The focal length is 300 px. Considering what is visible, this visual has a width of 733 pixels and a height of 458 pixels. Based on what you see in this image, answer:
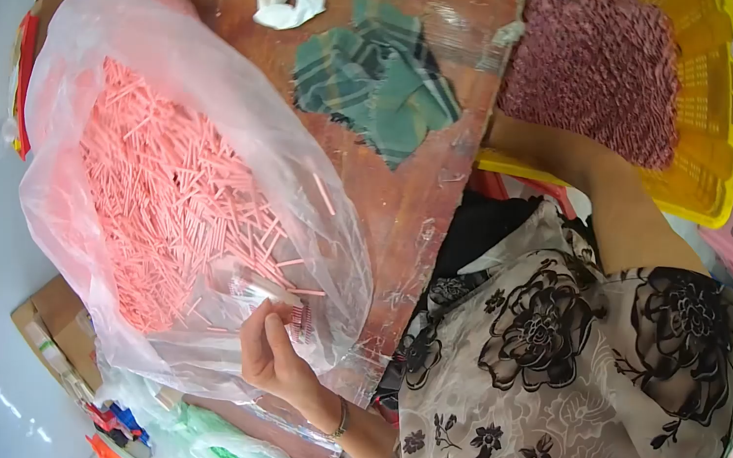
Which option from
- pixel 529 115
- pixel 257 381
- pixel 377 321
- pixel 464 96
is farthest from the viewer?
pixel 529 115

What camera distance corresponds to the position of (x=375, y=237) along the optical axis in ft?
0.945

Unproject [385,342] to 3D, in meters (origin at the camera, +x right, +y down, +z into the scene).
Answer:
(0.023, 0.140, 0.352)

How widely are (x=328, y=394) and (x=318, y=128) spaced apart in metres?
0.300

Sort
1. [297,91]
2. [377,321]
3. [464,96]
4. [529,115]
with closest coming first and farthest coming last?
[464,96] → [297,91] → [377,321] → [529,115]

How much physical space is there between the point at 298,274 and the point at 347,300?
6.6cm

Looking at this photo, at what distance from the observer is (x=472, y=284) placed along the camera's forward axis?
0.348 meters

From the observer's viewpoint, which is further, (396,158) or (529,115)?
(529,115)

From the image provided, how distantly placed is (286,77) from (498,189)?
19.69 inches

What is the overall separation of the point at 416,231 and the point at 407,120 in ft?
0.341

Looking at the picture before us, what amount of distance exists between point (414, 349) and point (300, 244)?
0.180 meters

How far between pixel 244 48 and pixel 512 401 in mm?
389

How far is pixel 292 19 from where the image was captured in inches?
8.03

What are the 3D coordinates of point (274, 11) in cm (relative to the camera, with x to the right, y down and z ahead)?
(-8.1, -18.5, 19.8)

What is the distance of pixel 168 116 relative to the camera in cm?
25.4

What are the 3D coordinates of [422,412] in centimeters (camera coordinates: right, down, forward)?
(5.5, 18.5, 25.9)

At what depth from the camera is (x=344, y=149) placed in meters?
0.261

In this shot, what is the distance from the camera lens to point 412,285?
301 millimetres

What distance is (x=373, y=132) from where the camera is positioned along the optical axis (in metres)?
0.231

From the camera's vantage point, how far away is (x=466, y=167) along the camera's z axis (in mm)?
235

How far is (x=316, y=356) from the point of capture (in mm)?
402

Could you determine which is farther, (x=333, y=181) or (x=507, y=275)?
(x=507, y=275)

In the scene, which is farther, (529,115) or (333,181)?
(529,115)
